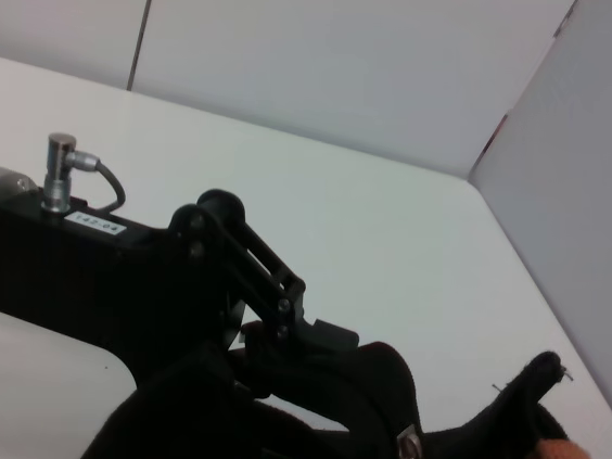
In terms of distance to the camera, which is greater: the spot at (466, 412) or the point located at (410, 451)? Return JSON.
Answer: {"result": "spot at (466, 412)"}
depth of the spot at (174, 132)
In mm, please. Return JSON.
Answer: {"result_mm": 625}
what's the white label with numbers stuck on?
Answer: the black arm-like part on the left
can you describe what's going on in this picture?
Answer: a black mechanical device with a jointed linkage comes in from the left, with dark fabric or straps around its lower end. behind it is a plain white surface, with pale grey panels along the back and right side. a bit of something skin-coloured shows at the bottom right edge.
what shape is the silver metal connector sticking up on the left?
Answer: it's a short upright cylinder with a smaller piece coming off its side.
